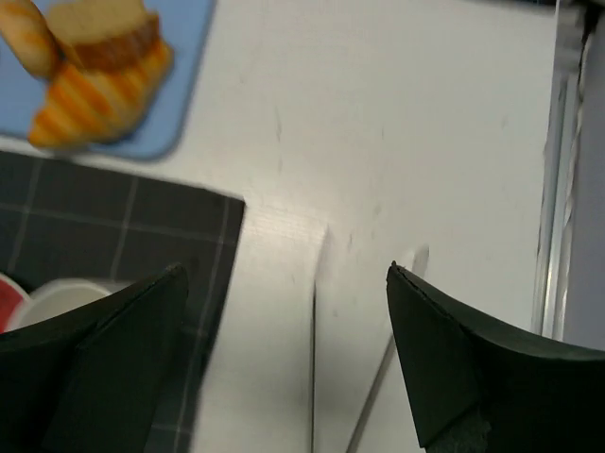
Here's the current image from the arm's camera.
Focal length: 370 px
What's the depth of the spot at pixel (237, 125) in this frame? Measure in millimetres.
approx. 372 mm

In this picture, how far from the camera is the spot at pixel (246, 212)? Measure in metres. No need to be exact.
approx. 0.36 m

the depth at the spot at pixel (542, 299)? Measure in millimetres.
approx. 363 mm

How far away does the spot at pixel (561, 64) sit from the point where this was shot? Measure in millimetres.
approx. 395 mm

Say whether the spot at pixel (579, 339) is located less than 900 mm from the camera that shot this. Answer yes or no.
yes

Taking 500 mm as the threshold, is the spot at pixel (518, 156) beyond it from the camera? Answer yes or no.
no

